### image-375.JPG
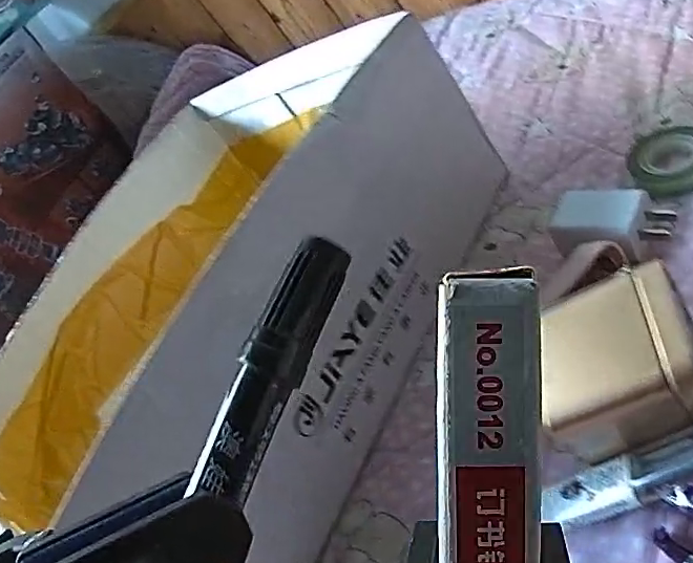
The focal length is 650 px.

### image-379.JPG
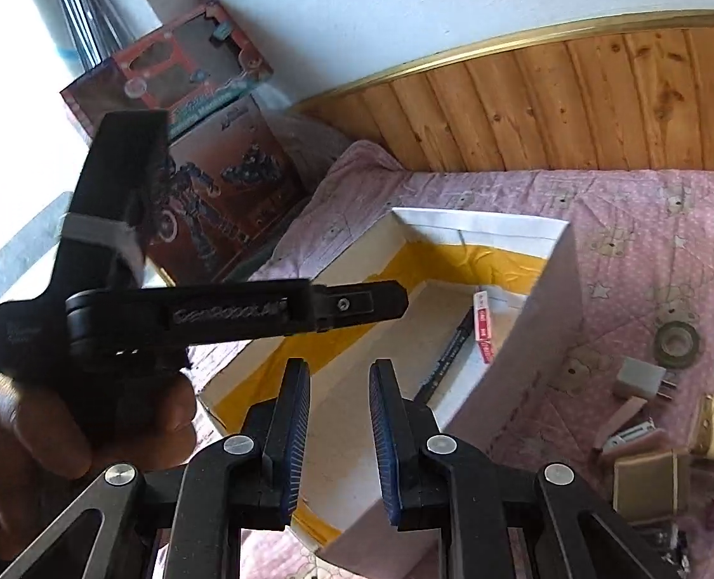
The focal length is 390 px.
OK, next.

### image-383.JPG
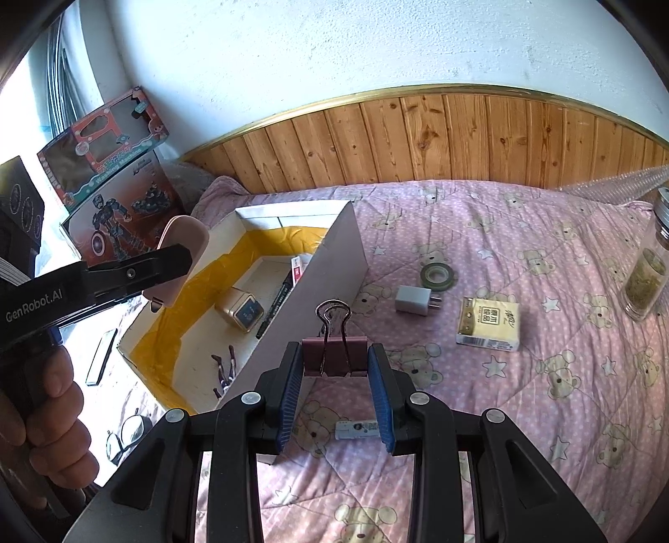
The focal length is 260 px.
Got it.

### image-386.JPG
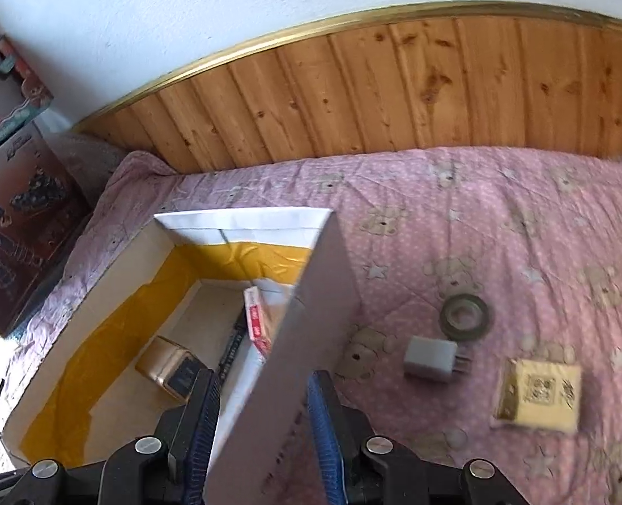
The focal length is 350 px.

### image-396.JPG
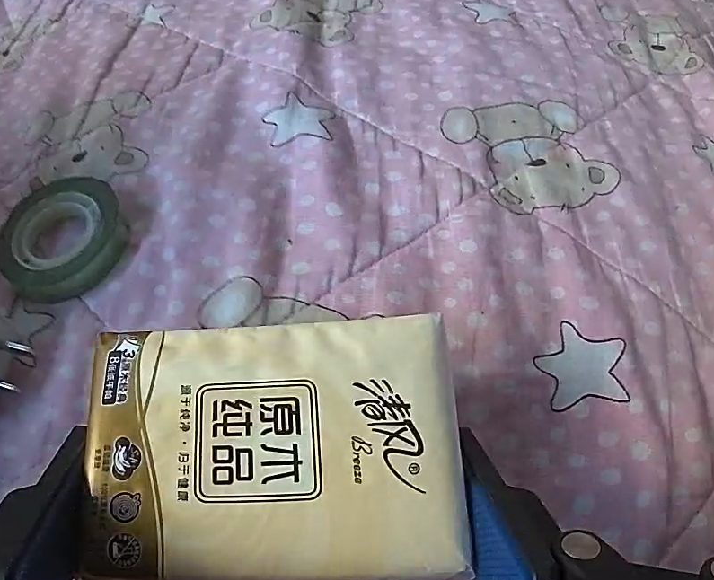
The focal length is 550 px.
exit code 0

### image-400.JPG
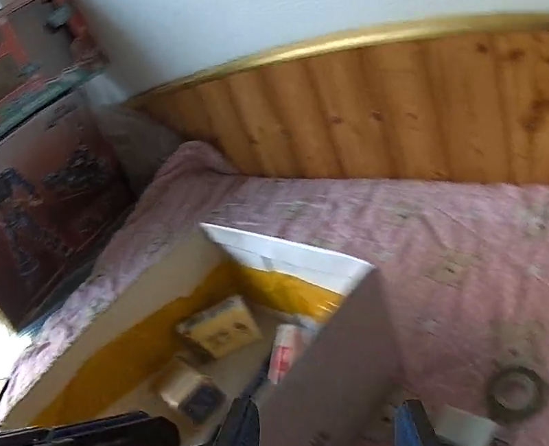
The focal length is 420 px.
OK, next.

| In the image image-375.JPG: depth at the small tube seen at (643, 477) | 186 millimeters |
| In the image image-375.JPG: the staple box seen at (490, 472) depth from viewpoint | 87 millimeters |
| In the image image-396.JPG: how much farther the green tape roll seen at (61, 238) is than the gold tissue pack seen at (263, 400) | 69 millimeters |
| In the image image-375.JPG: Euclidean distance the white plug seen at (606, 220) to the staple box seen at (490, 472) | 221 millimeters |
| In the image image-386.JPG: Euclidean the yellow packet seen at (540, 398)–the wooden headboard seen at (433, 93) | 427 millimeters |
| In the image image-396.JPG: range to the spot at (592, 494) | 130 millimeters |
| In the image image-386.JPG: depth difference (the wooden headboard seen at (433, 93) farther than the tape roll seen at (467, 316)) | 163 millimeters |
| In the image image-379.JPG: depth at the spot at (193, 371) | 631 millimeters |
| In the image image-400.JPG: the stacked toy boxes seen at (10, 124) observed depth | 751 millimeters |
